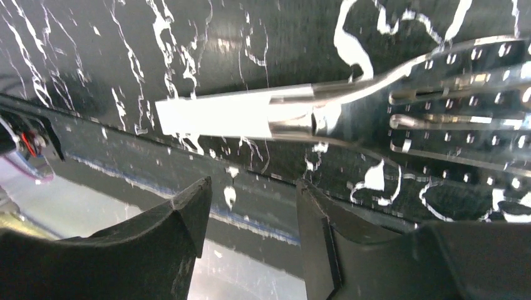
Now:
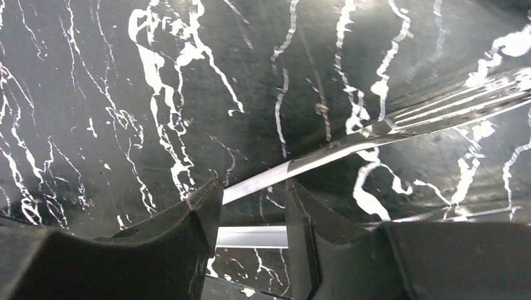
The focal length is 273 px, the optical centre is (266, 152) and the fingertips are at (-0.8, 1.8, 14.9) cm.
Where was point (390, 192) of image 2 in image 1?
[373, 32]
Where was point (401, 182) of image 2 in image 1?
[386, 18]
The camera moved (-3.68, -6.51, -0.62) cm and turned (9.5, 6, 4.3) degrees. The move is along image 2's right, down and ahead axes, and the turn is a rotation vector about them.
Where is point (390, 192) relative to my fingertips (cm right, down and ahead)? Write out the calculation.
Same point in image 1: (373, 32)
Lens distortion: small
Corrected for the turn = (373, 32) rotated by (-9.5, -6, -4.3) degrees = (329, 80)
Parallax in y = 80 - 192 = -112 px
Pixels from centre = 80 - 152 = -72 px
Depth = (focal length × move down - pixels from centre × move ahead) / parallax = (273 × (-6.51) - (-72) × (-0.62)) / (-112) = (-1777.23 - 44.64) / (-112) = -1821.87 / (-112) = 16.3 cm
Right of the camera = (x - centre x) × depth / focal length = (390 - 266) × 16.3 / 273 = 7.4 cm
Down from the camera = (y - centre y) × depth / focal length = (192 - 152) × 16.3 / 273 = 2.4 cm
Offset = (right, down, depth) - fingertips = (7.4, 2.4, 16.3) - (-0.8, 1.8, 14.9) = (8.2, 0.6, 1.4) cm
Between the fingers? no
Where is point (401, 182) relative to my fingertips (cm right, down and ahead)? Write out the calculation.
Same point in image 1: (386, 18)
Lens distortion: small
Corrected for the turn = (386, 18) rotated by (-9.5, -6, -4.3) degrees = (339, 67)
Parallax in y = 67 - 182 = -115 px
Pixels from centre = 67 - 152 = -85 px
Depth = (focal length × move down - pixels from centre × move ahead) / parallax = (273 × (-6.51) - (-85) × (-0.62)) / (-115) = (-1777.23 - 52.7) / (-115) = -1829.93 / (-115) = 15.9 cm
Right of the camera = (x - centre x) × depth / focal length = (401 - 266) × 15.9 / 273 = 7.9 cm
Down from the camera = (y - centre y) × depth / focal length = (182 - 152) × 15.9 / 273 = 1.7 cm
Offset = (right, down, depth) - fingertips = (7.9, 1.7, 15.9) - (-0.8, 1.8, 14.9) = (8.7, -0.1, 1.0) cm
Between the fingers? no
